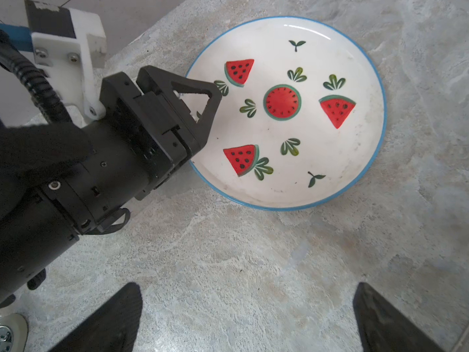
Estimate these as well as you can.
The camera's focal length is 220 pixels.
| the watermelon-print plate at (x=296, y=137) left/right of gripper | Right. |
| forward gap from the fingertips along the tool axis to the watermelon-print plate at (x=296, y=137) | 14.7 cm. |
